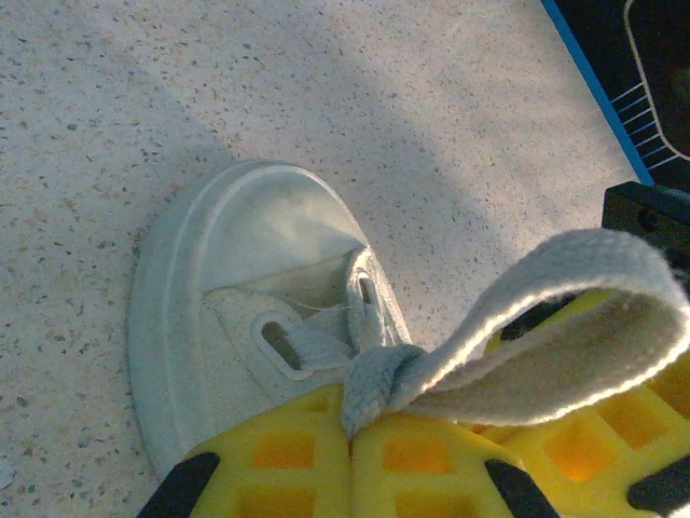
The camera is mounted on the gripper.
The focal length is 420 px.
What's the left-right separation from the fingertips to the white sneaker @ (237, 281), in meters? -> left: 0.036
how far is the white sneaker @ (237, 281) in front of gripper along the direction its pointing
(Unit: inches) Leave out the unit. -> 1.8
